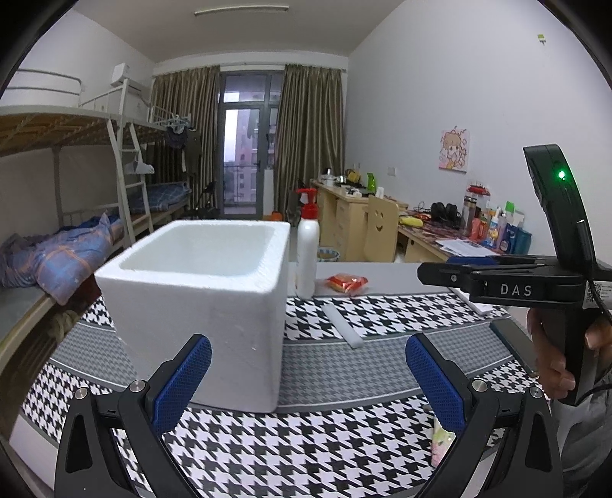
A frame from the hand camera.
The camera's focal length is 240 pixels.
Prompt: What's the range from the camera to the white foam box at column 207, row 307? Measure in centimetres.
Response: Roughly 15.5 centimetres.

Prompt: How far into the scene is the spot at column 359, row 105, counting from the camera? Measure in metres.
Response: Roughly 2.771 metres.

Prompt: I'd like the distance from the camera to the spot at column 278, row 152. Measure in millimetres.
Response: Roughly 3461 millimetres from the viewpoint.

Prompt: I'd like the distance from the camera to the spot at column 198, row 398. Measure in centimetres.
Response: I'd estimate 20.9 centimetres.

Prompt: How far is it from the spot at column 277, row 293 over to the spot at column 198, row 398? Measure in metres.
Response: Roughly 0.161 metres in a straight line.

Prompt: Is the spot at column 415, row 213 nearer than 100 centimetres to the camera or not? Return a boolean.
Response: false

